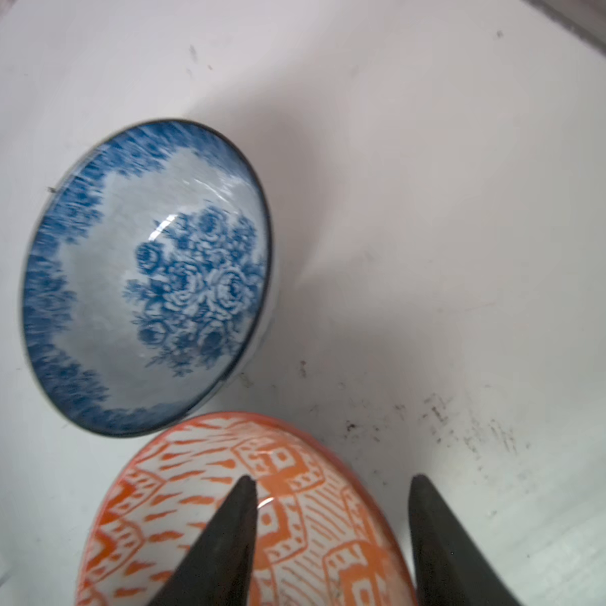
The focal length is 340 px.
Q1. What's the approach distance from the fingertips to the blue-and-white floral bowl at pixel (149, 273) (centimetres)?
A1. 10.6 cm.

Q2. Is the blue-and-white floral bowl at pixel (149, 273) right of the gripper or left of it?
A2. Left.

